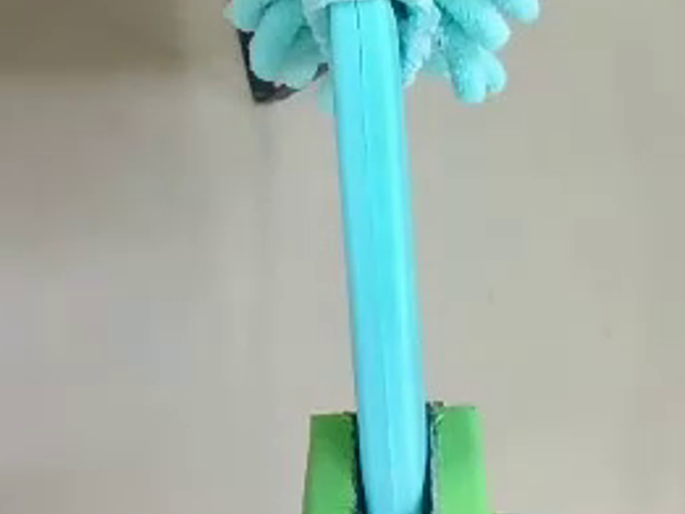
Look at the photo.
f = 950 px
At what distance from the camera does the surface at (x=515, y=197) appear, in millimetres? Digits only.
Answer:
471
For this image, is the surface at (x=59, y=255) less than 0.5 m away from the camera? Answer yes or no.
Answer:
Yes
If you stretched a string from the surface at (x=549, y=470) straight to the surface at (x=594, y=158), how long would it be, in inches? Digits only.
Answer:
6.7
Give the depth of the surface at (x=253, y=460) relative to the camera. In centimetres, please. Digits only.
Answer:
37.4
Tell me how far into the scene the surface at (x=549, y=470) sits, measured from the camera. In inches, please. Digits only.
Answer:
17.9
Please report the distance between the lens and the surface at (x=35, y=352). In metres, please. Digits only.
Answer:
0.334
